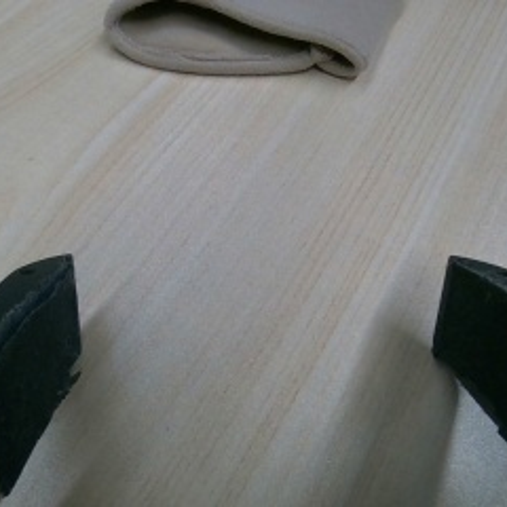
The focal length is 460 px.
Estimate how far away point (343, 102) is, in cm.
14.0
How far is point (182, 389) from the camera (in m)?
0.100
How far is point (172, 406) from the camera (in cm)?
9.8
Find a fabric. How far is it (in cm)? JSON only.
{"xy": [237, 36], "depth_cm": 15.2}
